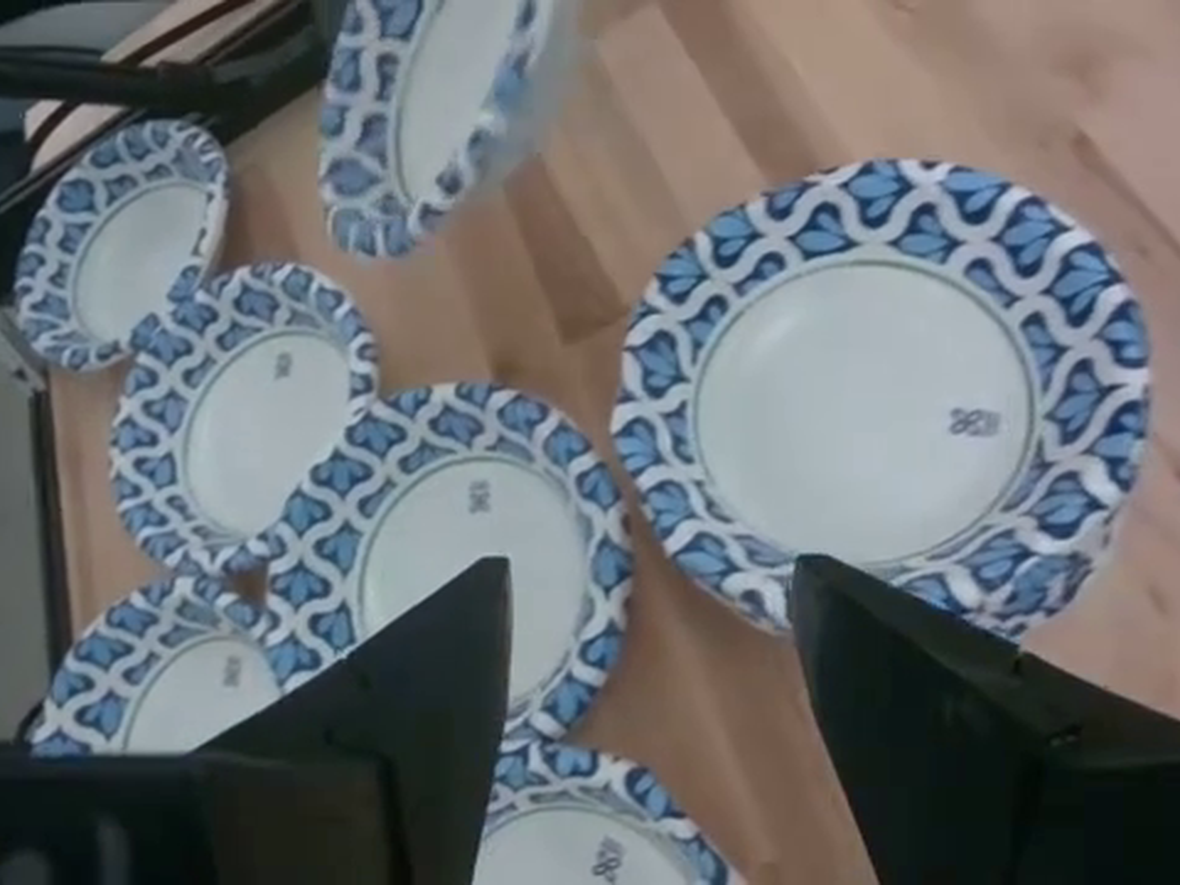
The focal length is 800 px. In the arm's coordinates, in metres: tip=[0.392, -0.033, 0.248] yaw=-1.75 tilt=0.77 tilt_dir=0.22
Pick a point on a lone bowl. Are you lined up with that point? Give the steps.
Lone bowl: pixel (883, 392)
Going straight down, the gripper lands at: (812, 677)
Gap right in the image ≈ 0.041 m
Gap up in the image ≈ 0.108 m
Image right, in the arm's axes = (cos(yaw), sin(yaw)) = (cos(-1.75), sin(-1.75)) = (-0.178, -0.984)
Image up, in the arm's axes = (-sin(yaw), cos(yaw)) = (0.984, -0.178)
Move = gap right × image right + gap up × image up = 0.041 × (-0.178, -0.984) + 0.108 × (0.984, -0.178) = (0.099, -0.060) m
Target = tip + move = (0.392, -0.033) + (0.099, -0.060) = (0.491, -0.093) m
Distance to move = √(0.099² + (-0.060)²) = 0.116 m
Lined up (within 0.02 m)? 0.116 ≥ 0.02, so no
